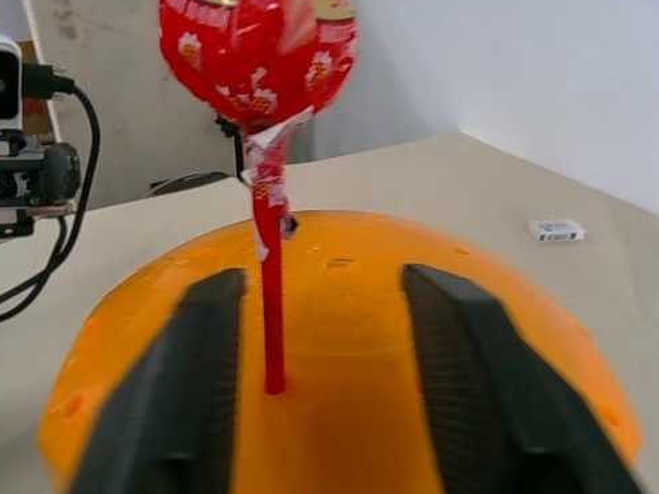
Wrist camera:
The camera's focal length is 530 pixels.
distance from camera to the spot at pixel column 495, row 143 = 84 cm
deeper of the spot at pixel column 333, row 61 and the spot at pixel column 58, row 167 = the spot at pixel column 58, row 167
the spot at pixel column 61, row 168 distance to camera = 24 cm
more remote of the spot at pixel column 244, row 117 and the spot at pixel column 95, row 436 = the spot at pixel column 244, row 117
depth reading for the spot at pixel column 535, row 361 = 7 cm
